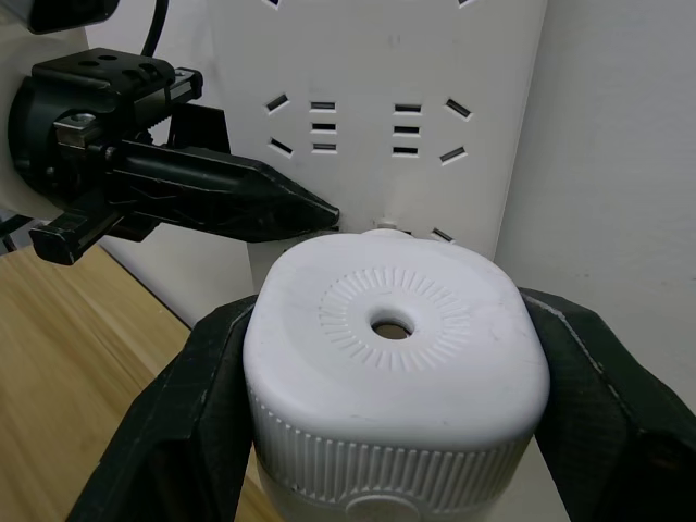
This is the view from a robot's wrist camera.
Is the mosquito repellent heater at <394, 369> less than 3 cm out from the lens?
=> nope
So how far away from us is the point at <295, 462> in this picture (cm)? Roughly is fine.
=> 7
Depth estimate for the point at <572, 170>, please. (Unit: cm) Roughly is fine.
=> 14
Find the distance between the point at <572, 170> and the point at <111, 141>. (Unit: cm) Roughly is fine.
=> 15
